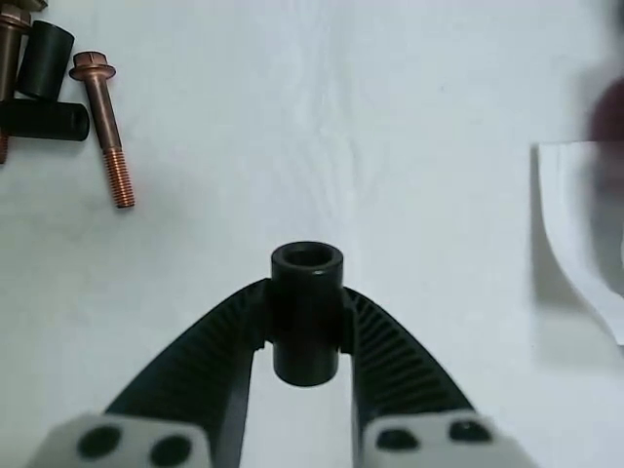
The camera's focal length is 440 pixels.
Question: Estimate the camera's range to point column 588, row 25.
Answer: Approximately 0.245 meters

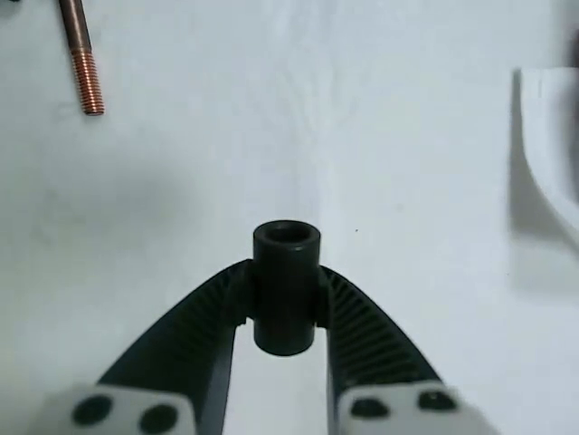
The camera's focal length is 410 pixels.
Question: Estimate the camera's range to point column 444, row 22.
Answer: Approximately 0.217 meters

